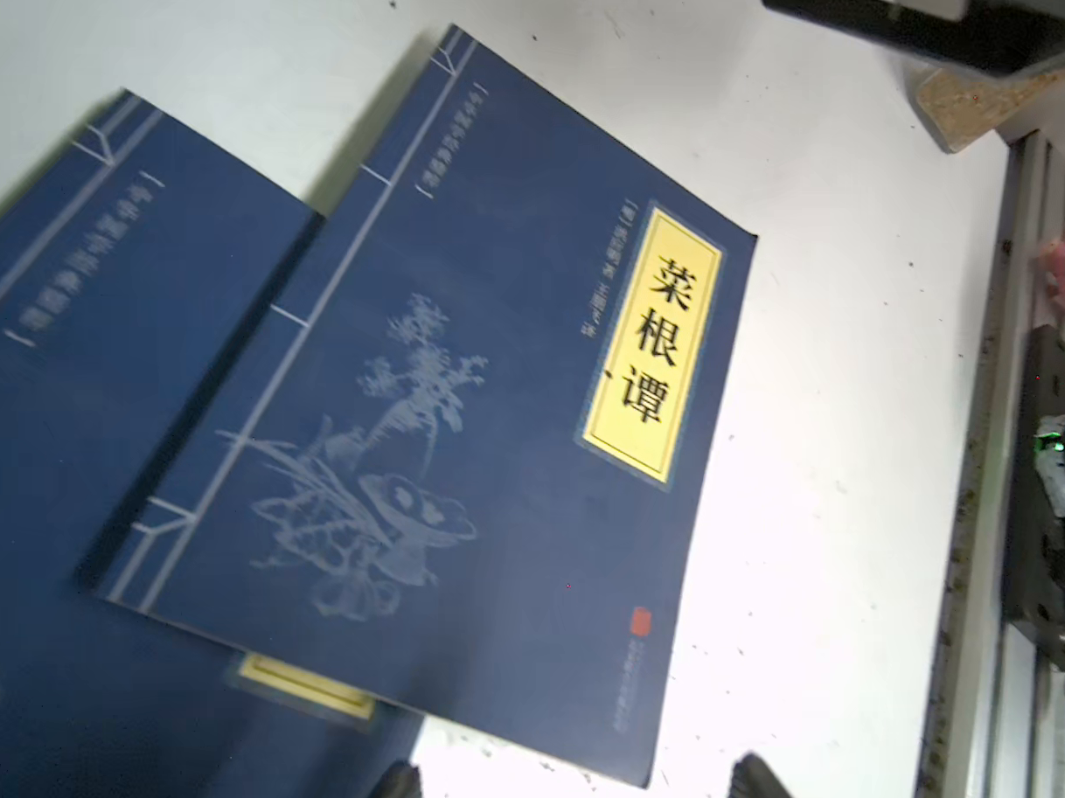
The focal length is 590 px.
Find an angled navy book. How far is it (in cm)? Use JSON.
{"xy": [429, 494], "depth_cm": 14.7}
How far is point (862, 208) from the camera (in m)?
0.32
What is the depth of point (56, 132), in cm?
14.5
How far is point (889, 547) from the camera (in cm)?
26.3
